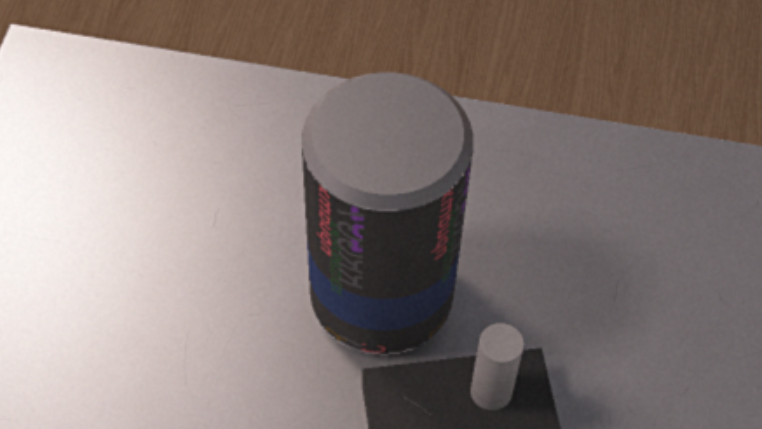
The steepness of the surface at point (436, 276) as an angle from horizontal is 90°.
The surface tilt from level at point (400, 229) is 90°.
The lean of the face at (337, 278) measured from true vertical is 0°.
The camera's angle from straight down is 34°.
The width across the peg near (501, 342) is 0.7 inches.
